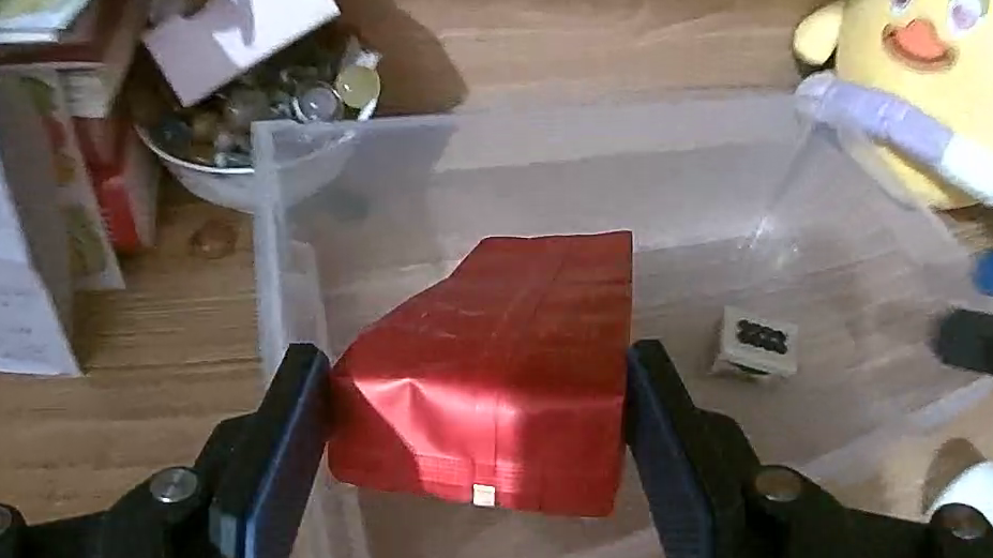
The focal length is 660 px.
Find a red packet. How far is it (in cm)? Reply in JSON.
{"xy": [486, 390], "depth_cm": 9.7}
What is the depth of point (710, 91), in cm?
40.9
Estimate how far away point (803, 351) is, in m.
0.262
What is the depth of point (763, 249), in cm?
30.7
